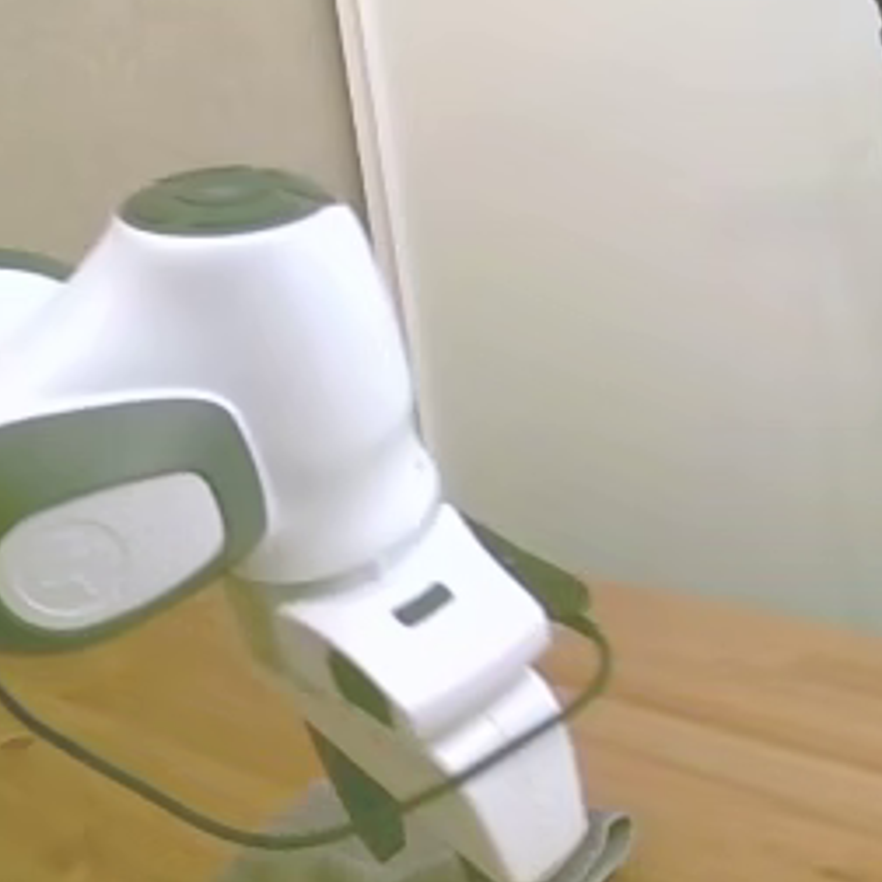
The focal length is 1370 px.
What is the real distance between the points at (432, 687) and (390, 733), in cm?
7.5
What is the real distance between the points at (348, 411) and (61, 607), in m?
0.108
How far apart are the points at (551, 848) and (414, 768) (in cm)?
6.0
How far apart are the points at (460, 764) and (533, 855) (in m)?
0.051
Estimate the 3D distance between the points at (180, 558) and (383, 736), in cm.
14.0
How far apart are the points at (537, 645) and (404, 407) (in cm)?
9.5
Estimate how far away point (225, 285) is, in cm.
42.4
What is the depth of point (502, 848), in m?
0.476
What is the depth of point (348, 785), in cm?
61.5
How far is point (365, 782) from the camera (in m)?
0.620
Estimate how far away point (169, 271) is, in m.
0.423
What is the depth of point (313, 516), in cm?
46.6
